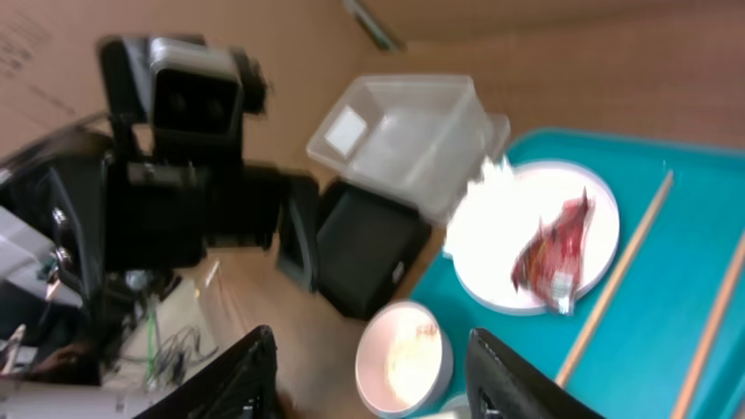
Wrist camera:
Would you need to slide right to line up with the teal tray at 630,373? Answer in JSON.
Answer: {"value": true}
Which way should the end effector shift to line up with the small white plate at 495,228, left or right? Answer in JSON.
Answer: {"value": "right"}
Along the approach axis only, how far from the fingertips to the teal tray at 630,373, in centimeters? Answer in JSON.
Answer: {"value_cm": 15.9}
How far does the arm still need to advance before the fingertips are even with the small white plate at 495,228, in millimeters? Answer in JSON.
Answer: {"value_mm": 338}
